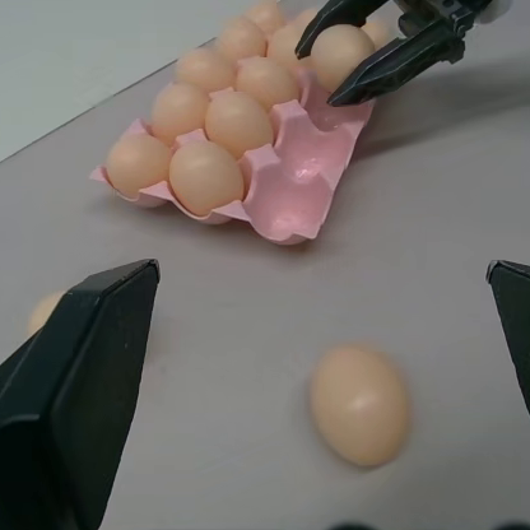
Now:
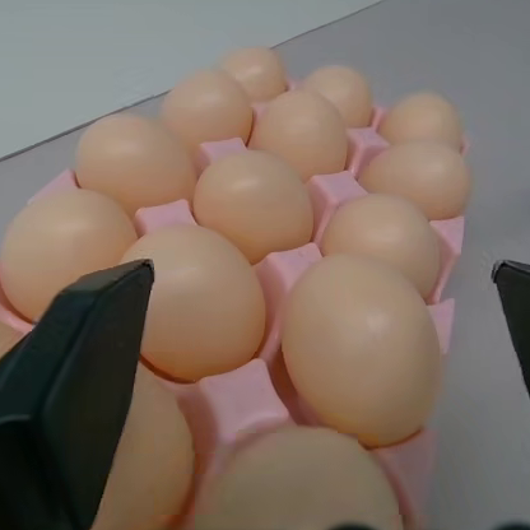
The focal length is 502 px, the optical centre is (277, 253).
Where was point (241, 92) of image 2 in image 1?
[258, 30]
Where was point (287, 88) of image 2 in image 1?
[285, 24]
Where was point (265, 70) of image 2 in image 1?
[272, 15]
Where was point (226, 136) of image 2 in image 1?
[251, 56]
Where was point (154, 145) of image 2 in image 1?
[214, 63]
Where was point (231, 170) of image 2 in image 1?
[252, 69]
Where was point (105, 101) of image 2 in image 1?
[178, 48]
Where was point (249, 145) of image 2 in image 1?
[264, 60]
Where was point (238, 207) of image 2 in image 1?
[257, 86]
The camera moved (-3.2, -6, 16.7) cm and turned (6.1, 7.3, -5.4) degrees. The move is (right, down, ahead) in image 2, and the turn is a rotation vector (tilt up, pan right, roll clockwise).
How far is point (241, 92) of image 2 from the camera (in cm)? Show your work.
Same point in image 1: (258, 30)
Lens distortion: small
Corrected for the turn = (258, 30) rotated by (-6.1, -7.3, 5.4) degrees = (214, 86)
Shift in x = 214 − 241 = -27 px
Pixels from centre = 214 − 277 = -63 px
Depth = (focal length × move right − pixels from centre × move ahead) / shift = (502 × (-3.2) − (-63) × 16.7) / (-27) = (-1606.4 − (-1052.1)) / (-27) = -554.3 / (-27) = 20.5 cm
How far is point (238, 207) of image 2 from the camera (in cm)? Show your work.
Same point in image 1: (257, 86)
Lens distortion: small
Corrected for the turn = (257, 86) rotated by (-6.1, -7.3, 5.4) degrees = (207, 138)
Shift in y = 138 − 207 = -69 px
Pixels from centre = 138 − 253 = -115 px
Depth = (focal length × move down − pixels from centre × move ahead) / shift = (502 × (-6) − (-115) × 16.7) / (-69) = (-3012 − (-1920.5)) / (-69) = -1091.5 / (-69) = 15.8 cm
